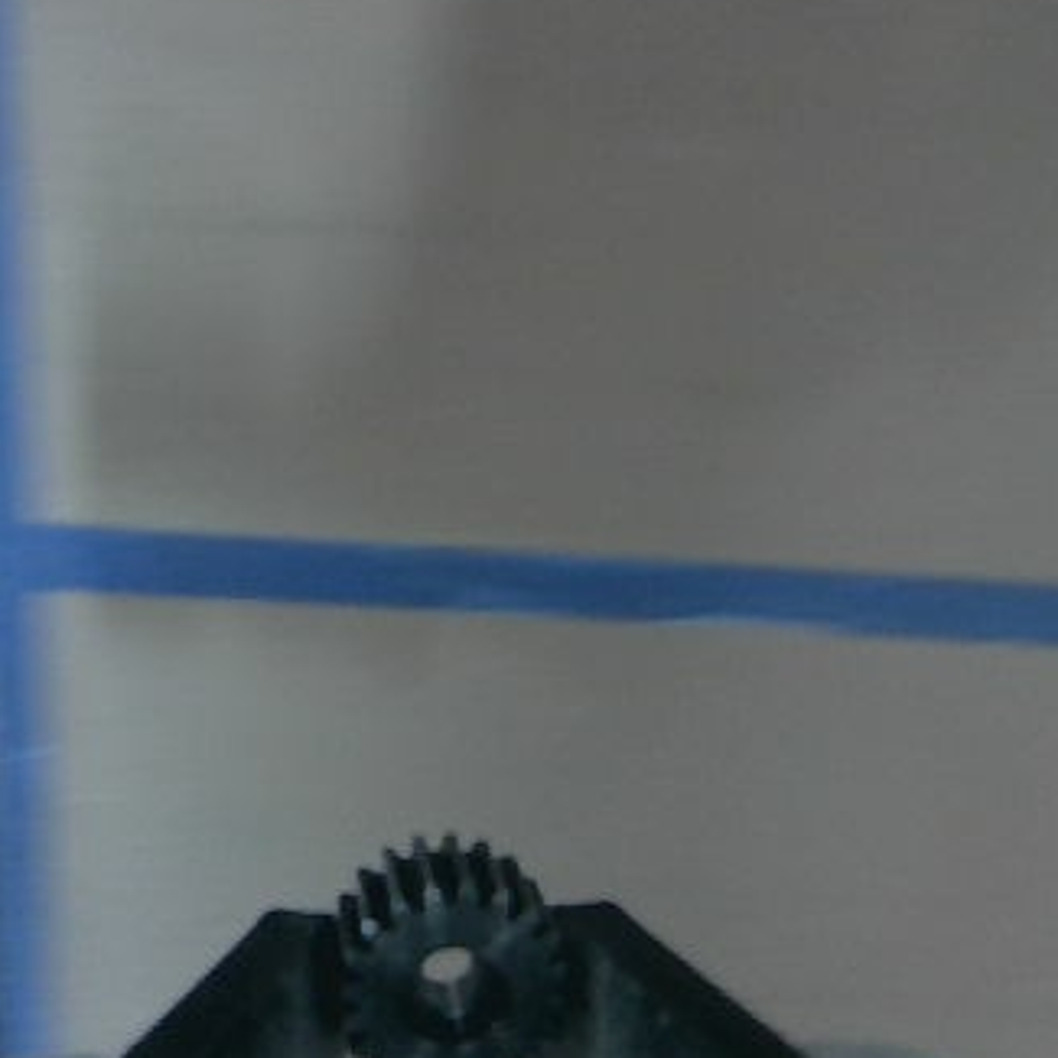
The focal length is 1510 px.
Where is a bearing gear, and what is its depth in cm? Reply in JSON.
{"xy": [457, 965], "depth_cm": 13.1}
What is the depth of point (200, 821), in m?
0.204
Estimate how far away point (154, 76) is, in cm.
17.4
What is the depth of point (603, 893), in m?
0.207
